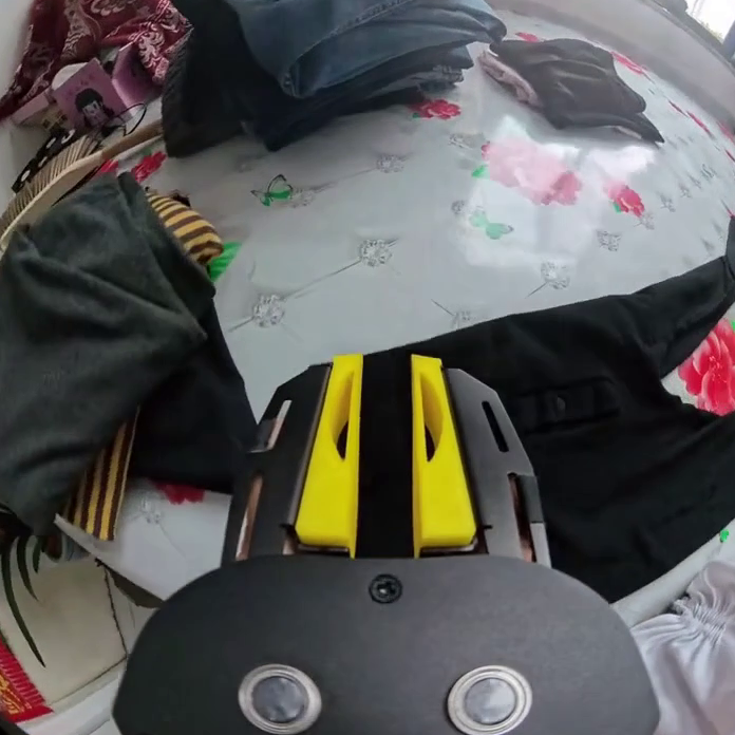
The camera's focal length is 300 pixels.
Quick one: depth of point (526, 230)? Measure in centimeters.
Close to 27.4 centimeters.
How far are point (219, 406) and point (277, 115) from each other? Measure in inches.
It comes to 12.1 inches.
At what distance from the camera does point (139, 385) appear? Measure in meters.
Roughly 0.178 meters.
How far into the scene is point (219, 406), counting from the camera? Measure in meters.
Maybe 0.224 meters.
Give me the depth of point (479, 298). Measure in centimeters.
Looks like 25.8 centimeters.
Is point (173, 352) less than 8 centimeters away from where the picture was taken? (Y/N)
N
